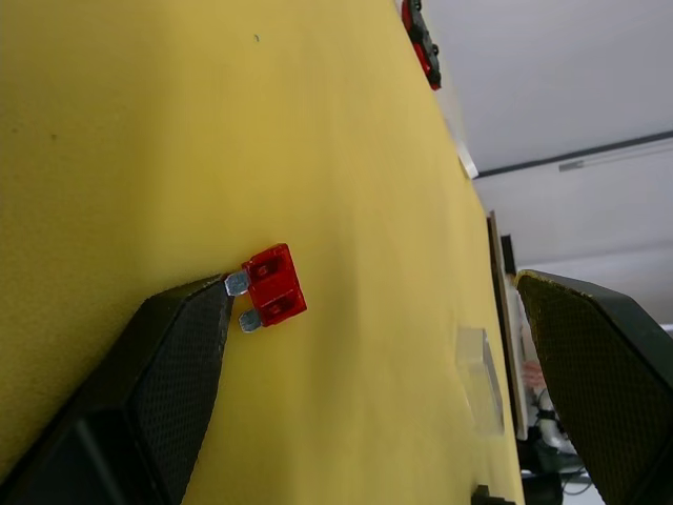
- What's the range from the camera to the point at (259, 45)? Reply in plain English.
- In this image, the depth of the point at (259, 45) is roughly 13.6 cm.
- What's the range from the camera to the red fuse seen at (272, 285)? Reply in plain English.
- In this image, the depth of the red fuse seen at (272, 285) is roughly 10.6 cm.
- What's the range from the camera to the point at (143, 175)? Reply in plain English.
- In this image, the depth of the point at (143, 175) is roughly 8.6 cm.
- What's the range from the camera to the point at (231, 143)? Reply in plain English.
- In this image, the depth of the point at (231, 143) is roughly 11.5 cm.
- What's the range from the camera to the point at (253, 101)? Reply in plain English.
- In this image, the depth of the point at (253, 101) is roughly 12.8 cm.
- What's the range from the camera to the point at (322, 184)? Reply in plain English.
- In this image, the depth of the point at (322, 184) is roughly 16.1 cm.
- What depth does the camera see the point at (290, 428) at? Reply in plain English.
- From the viewpoint of this photo, the point at (290, 428) is 11.4 cm away.
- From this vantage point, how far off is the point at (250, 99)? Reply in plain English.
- In this image, the depth of the point at (250, 99) is roughly 12.7 cm.
